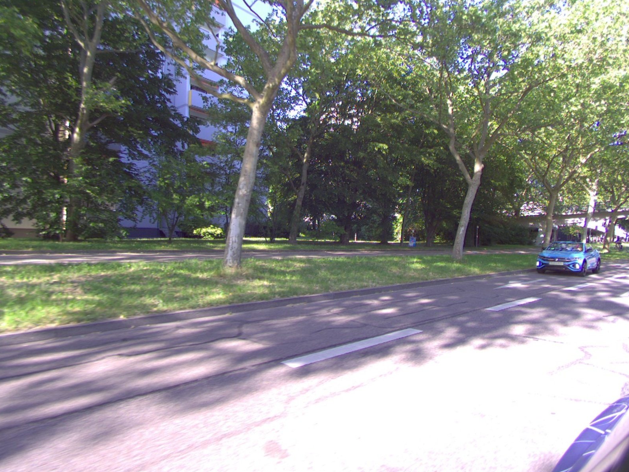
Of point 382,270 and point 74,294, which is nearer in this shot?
point 74,294

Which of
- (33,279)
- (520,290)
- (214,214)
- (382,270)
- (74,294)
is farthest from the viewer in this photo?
(214,214)

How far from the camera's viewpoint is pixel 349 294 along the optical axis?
33.3 ft

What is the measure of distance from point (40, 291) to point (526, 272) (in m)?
18.0

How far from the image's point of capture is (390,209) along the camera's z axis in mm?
25383

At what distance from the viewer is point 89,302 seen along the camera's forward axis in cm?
668

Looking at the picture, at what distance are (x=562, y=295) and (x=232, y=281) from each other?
877cm

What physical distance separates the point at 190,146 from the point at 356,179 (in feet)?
34.3

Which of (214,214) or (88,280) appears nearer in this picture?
(88,280)

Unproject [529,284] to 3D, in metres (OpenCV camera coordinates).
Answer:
(7.03, 1.54, 13.54)

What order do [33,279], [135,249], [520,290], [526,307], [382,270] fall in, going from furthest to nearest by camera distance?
[135,249], [382,270], [520,290], [526,307], [33,279]

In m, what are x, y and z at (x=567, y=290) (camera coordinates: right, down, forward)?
(7.39, 1.54, 12.14)

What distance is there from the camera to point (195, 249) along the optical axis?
1661 cm

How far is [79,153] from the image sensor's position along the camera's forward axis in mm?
16203

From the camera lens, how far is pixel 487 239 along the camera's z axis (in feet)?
158

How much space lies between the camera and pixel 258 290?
29.3 feet

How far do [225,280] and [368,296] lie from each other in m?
3.60

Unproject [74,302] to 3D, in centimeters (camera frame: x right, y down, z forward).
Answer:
(-416, 111, 652)

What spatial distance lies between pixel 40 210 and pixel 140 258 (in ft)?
17.1

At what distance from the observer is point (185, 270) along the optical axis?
10.1 metres

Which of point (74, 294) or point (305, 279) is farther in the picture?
point (305, 279)

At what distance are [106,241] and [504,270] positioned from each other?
17728 mm

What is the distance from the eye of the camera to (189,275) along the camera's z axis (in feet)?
32.2
